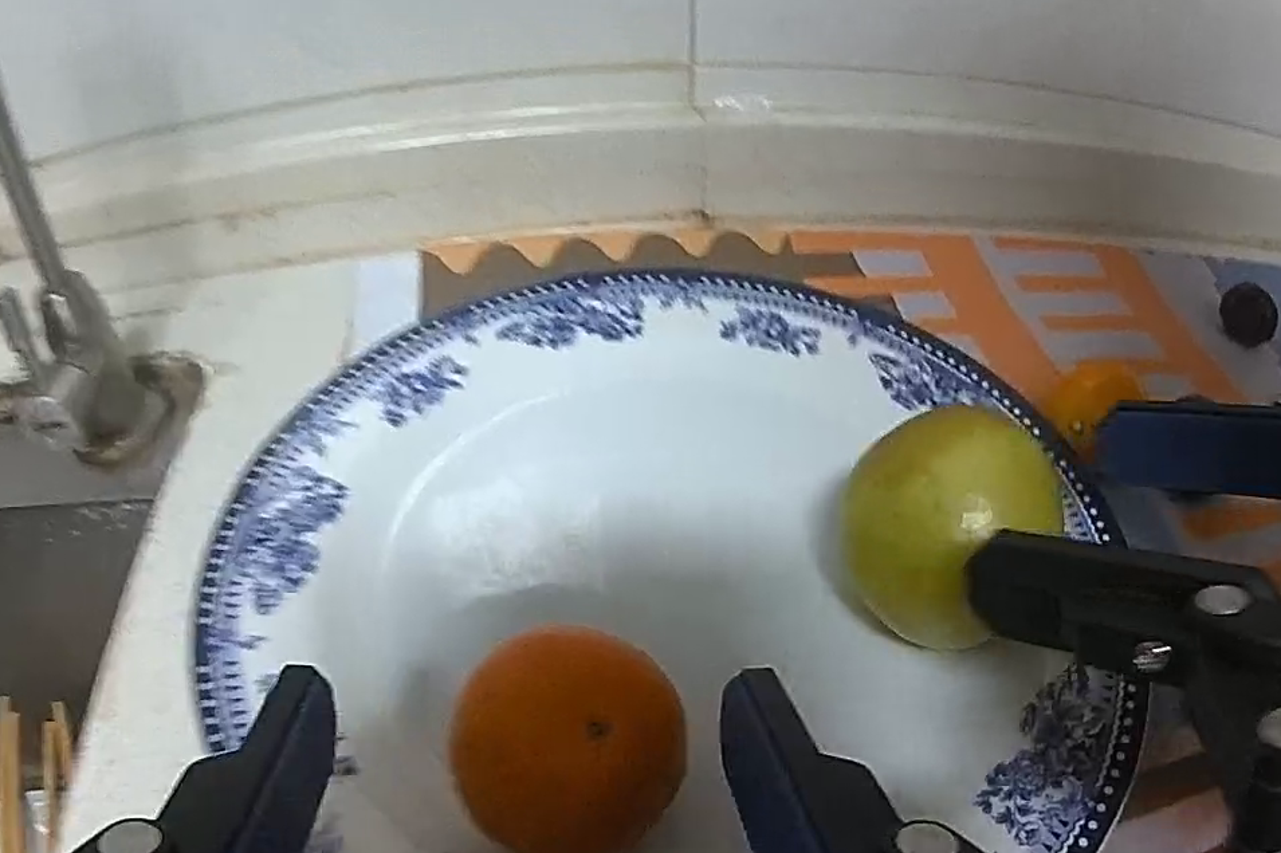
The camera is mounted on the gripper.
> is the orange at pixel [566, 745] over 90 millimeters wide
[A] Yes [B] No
B
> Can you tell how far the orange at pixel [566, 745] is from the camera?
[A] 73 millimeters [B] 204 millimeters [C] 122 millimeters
C
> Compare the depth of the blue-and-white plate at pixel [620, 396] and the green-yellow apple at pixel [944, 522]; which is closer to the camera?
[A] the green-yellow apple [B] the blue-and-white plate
A
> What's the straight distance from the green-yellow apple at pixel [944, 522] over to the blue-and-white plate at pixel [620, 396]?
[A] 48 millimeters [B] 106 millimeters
B
